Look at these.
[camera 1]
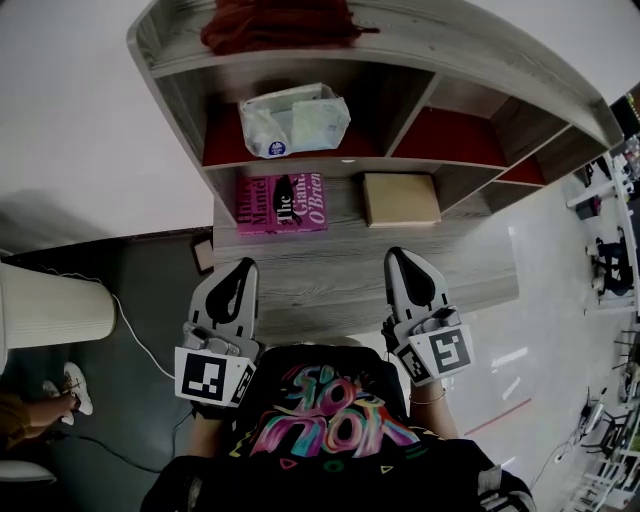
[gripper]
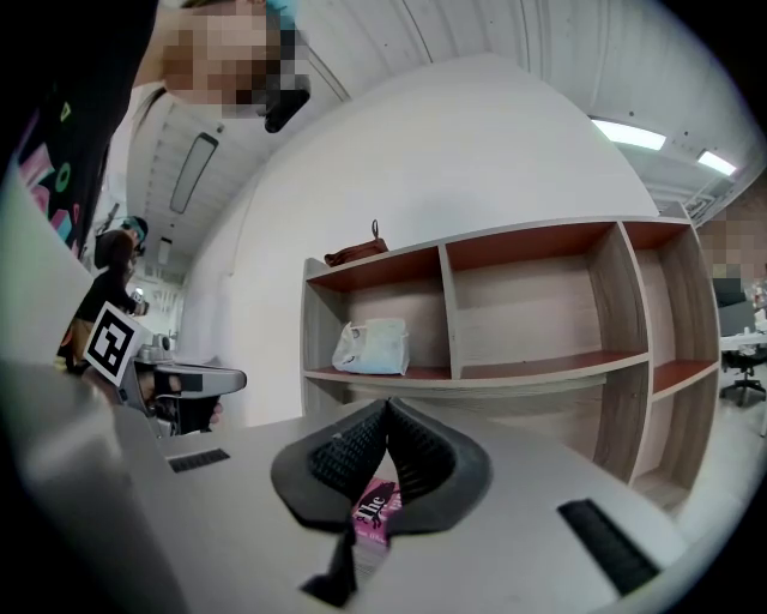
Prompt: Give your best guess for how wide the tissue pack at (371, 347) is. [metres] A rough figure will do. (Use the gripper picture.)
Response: 0.10 m

